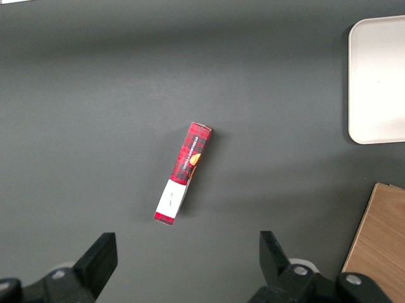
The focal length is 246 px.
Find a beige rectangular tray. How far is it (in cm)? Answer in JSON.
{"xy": [380, 82], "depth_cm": 53.0}
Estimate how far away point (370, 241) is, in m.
0.529
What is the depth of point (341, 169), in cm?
55.5
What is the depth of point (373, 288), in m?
0.088
